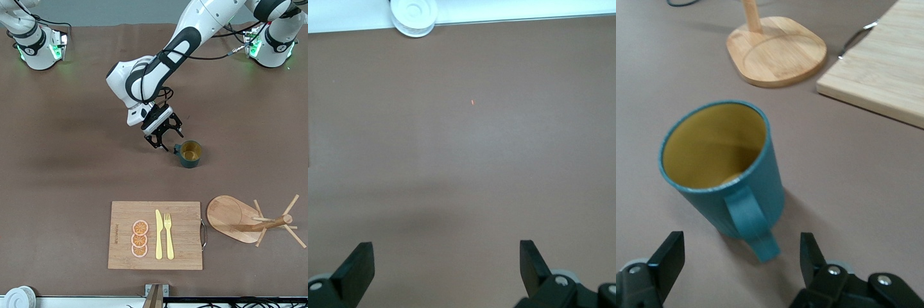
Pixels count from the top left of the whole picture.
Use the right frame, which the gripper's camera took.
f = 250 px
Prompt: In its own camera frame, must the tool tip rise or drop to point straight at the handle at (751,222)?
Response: Up.

